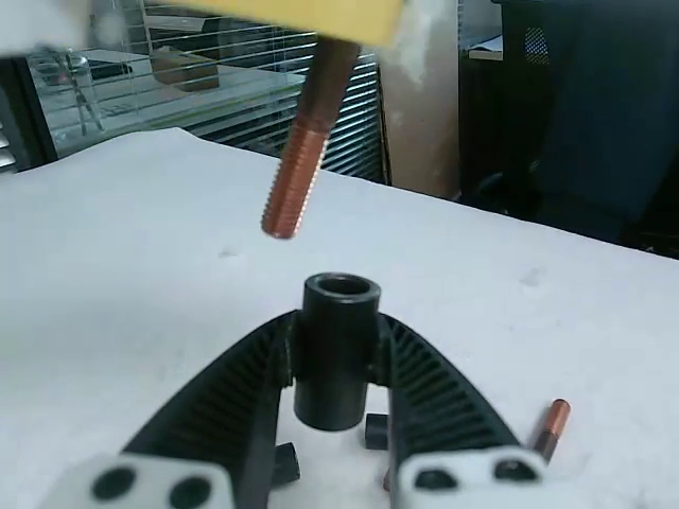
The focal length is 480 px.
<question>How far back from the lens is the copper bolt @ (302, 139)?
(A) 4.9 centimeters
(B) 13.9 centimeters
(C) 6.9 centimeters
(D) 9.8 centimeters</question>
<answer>D</answer>
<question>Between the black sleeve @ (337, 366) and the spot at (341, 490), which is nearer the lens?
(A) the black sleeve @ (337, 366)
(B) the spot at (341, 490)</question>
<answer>A</answer>
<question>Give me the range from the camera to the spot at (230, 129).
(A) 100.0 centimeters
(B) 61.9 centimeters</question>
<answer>A</answer>
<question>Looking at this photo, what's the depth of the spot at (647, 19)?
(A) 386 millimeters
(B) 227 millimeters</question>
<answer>A</answer>
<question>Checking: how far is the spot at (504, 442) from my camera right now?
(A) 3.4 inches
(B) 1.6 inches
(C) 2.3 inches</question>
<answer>A</answer>
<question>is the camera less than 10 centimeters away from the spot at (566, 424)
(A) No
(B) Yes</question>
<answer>A</answer>
